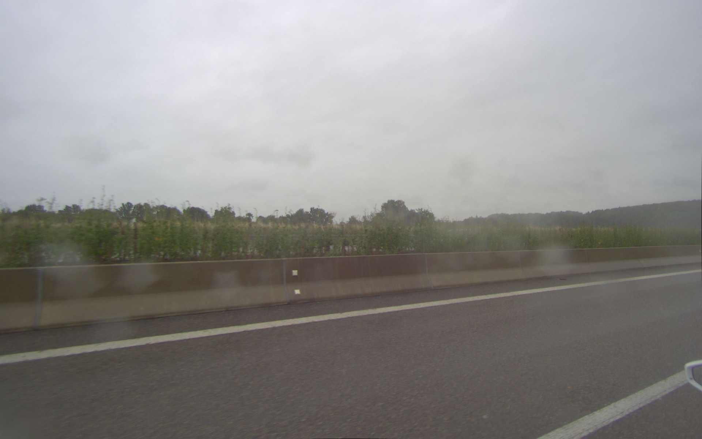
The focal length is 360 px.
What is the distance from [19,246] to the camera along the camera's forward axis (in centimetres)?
573

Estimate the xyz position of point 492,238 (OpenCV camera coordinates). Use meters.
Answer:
(3.99, 0.46, 10.36)

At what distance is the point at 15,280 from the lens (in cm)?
485

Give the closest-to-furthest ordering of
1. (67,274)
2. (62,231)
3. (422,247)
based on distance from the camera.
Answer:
(67,274) → (62,231) → (422,247)

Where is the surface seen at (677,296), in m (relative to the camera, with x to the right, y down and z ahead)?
(6.88, 1.52, 7.64)

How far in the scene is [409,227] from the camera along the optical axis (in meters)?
9.91

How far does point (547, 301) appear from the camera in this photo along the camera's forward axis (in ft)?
22.4

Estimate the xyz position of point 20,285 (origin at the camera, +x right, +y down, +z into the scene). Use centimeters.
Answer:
(-453, 82, 489)

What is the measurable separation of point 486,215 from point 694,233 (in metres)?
16.4

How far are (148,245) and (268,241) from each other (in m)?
2.05

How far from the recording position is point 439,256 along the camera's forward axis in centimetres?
878

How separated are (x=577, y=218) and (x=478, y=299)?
8.58 metres

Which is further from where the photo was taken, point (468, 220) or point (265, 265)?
point (468, 220)

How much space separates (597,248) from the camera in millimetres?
12383

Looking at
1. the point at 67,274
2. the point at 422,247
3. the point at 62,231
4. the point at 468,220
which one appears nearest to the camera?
the point at 67,274

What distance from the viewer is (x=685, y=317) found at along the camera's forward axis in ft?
19.7

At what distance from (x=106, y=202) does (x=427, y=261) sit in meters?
6.60

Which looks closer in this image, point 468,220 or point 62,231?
point 62,231

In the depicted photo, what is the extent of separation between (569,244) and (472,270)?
5200 mm

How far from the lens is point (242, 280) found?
6327mm

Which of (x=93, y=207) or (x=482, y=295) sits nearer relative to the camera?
(x=93, y=207)

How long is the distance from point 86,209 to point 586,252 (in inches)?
549

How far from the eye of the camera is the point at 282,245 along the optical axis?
739 centimetres
